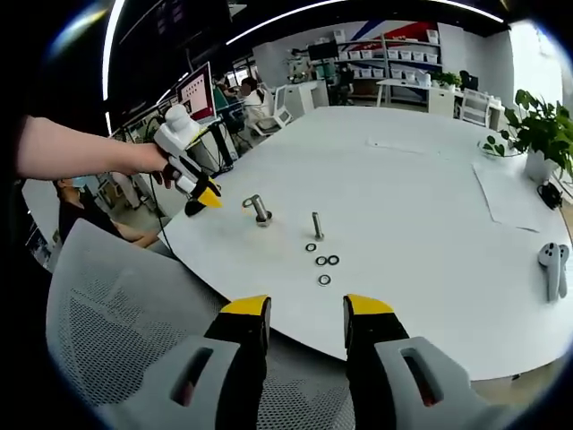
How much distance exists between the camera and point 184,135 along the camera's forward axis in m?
0.251

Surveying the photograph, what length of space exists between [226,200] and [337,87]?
4.329 metres

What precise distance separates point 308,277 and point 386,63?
578.9 cm

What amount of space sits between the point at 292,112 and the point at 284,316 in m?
3.976

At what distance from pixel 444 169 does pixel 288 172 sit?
0.456m

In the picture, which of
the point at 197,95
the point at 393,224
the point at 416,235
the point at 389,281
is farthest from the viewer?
the point at 197,95

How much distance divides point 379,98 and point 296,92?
1607 mm

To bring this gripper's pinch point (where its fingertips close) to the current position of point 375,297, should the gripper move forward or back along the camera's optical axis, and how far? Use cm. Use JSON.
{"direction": "forward", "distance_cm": 10.7}

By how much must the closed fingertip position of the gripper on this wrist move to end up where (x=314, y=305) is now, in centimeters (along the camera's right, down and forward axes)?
(1.0, 7.6, 12.2)

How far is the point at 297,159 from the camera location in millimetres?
585

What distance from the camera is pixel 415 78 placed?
211.0cm

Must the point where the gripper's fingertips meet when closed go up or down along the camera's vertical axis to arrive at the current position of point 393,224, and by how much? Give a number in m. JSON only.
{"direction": "up", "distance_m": 0.036}

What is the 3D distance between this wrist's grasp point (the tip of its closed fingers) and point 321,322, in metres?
0.138

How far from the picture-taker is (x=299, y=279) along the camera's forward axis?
286mm

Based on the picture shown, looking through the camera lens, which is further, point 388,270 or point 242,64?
point 242,64

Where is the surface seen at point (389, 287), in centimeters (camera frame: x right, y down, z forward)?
(13.2, 10.7, 24.0)

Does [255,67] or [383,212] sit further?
[255,67]

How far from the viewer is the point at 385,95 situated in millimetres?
4026

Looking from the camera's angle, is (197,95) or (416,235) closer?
(416,235)

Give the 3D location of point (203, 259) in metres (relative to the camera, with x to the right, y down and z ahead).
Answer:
(-0.206, 0.097, 0.358)

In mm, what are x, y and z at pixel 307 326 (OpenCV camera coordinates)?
(11, 155, 227)

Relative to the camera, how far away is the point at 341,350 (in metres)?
0.191

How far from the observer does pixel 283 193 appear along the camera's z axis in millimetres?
464

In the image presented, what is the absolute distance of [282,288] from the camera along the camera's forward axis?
279mm

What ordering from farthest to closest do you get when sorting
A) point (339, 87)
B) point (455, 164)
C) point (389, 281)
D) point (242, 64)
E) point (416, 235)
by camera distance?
point (242, 64)
point (339, 87)
point (455, 164)
point (416, 235)
point (389, 281)

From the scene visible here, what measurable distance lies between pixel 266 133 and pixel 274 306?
2477 millimetres

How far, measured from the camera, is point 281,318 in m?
0.242
